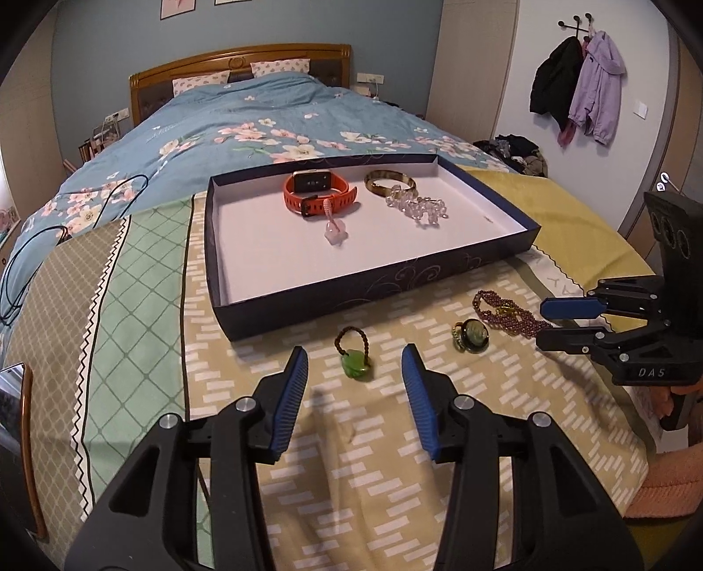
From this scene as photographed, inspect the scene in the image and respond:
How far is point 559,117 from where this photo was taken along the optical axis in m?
0.98

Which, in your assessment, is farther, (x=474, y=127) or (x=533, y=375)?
(x=474, y=127)

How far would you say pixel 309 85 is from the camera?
1.43 m

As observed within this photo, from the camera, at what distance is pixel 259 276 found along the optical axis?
0.619ft

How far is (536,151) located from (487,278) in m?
1.74

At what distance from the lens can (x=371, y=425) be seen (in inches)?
4.87

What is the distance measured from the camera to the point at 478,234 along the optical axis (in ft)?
0.84

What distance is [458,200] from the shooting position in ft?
1.01

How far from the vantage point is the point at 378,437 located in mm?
119

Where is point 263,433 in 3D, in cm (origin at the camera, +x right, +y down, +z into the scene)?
(-2.6, 4.4, 6.7)

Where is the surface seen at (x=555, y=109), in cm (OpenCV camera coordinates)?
(115.7, -99.9, 97.8)

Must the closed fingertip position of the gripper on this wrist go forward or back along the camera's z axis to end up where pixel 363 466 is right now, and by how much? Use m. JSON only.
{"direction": "back", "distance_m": 0.023}

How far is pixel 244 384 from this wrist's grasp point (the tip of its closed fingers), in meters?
0.06

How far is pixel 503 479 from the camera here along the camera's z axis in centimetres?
10.0

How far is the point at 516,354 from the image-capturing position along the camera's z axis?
16.0 cm

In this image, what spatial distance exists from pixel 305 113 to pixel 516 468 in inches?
50.07

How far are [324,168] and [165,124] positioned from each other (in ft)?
4.32

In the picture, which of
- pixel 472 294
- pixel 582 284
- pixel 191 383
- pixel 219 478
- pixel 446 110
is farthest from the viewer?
pixel 446 110

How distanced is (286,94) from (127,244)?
1.59m

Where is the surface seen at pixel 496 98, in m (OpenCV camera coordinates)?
(1.076, -1.400, 1.485)

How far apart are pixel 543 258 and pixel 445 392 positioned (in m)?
0.24

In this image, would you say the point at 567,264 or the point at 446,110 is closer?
the point at 567,264

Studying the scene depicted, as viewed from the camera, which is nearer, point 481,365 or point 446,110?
point 481,365

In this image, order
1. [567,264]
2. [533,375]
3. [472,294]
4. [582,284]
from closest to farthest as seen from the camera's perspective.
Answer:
[533,375] → [472,294] → [582,284] → [567,264]

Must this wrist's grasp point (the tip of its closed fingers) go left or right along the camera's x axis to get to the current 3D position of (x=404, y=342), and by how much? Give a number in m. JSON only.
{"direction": "right", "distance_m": 0.031}

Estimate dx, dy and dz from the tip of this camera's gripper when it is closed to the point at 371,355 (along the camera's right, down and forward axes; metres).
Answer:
(0.010, 0.008, 0.023)

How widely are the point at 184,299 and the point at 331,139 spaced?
0.72 metres
